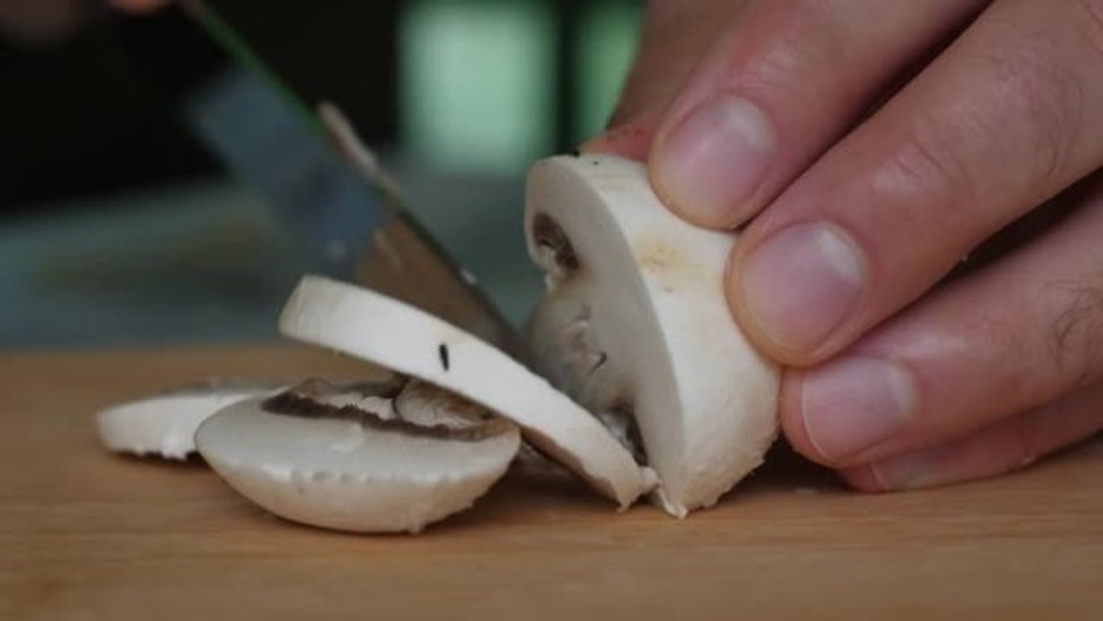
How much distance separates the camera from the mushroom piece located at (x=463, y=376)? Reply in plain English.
Its depth is about 326 millimeters.
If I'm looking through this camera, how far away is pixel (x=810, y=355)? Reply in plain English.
It's about 332 millimeters away.
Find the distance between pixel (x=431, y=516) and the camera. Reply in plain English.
327 millimeters or so.
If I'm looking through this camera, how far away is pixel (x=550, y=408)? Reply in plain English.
Roughly 327 millimeters.
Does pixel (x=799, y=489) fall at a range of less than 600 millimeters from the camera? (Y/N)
Y
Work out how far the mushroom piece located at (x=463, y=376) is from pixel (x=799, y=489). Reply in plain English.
I get 50 millimeters.
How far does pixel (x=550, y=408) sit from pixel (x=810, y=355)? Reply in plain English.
That's roughly 31 millimeters.
